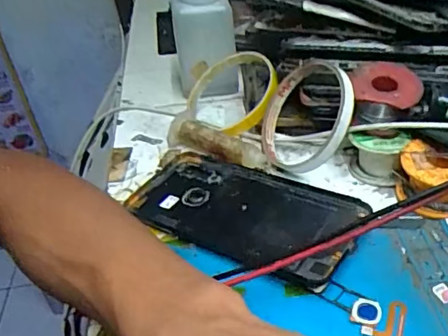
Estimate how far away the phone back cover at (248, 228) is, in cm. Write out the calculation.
Edge pixels: (149, 179), (350, 250)
True span: about 14.4 cm
Span in pixels = sqrt((350 - 149)^2 + (250 - 179)^2) = 213 px
Focal length: about 520 px
Depth = focal length * true span / span in pixels = 520 * 14.4 / 213 = 35.2 cm
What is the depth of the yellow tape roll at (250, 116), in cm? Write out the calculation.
Edge pixels: (260, 53), (222, 130)
True span: about 7.2 cm
Span in pixels = sqrt((260 - 222)^2 + (130 - 53)^2) = 86 px
Depth = focal length * true span / span in pixels = 520 * 7.2 / 86 = 43.5 cm
